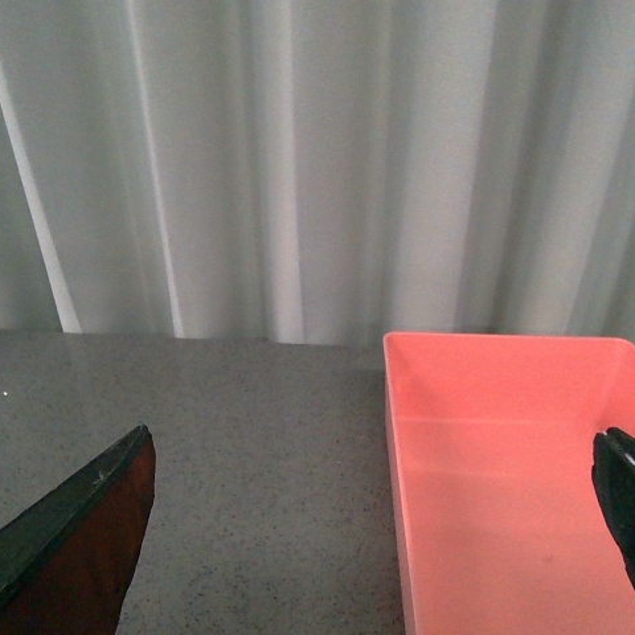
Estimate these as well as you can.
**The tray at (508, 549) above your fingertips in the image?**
No.

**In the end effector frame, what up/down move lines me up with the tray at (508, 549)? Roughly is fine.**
Down by 295 mm.

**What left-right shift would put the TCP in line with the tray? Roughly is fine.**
Right by 140 mm.

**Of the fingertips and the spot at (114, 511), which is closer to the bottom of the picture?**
The spot at (114, 511).

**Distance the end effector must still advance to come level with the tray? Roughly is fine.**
196 mm.

